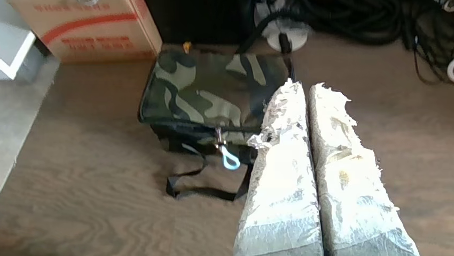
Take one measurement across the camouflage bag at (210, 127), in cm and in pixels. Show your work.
Real size: about 32.6 cm
Opposite edges: (206, 195), (216, 52)
Size in pixels = sqrt((216 - 206)^2 + (195 - 52)^2) = 143 px
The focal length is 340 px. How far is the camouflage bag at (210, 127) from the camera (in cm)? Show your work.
Distance from the camera = focal length * real size / size in pixels = 340 * 32.6 / 143 = 77.5 cm
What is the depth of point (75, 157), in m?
0.867
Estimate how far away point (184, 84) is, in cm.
74.5
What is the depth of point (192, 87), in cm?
74.0
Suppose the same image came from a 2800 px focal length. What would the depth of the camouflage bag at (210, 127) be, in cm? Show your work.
Distance from the camera = focal length * real size / size in pixels = 2800 * 32.6 / 143 = 638.3 cm
